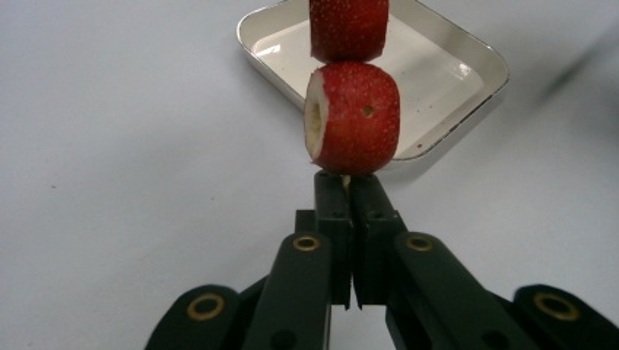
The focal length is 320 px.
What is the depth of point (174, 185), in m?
0.16
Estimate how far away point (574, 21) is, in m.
0.30
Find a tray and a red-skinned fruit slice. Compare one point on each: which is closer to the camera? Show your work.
Tray: pixel (447, 69), depth ≈ 23.6 cm
Red-skinned fruit slice: pixel (351, 110), depth ≈ 7.9 cm
Compare the depths: 7.9 < 23.6
Answer: red-skinned fruit slice
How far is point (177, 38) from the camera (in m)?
0.22
